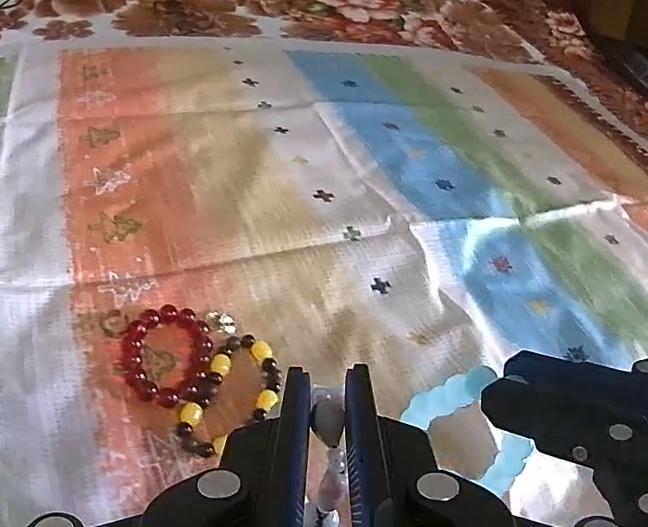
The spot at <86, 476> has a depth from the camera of 0.26 metres.
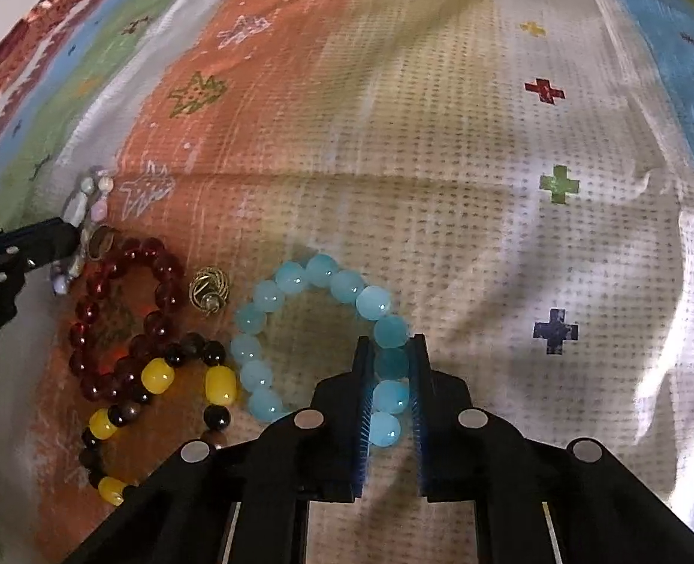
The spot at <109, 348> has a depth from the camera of 0.14 metres.
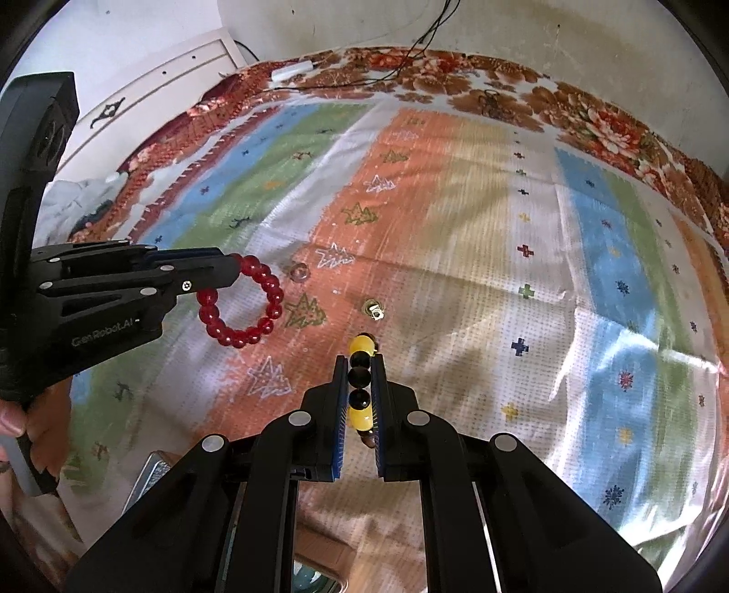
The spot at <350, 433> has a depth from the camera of 0.19 metres.
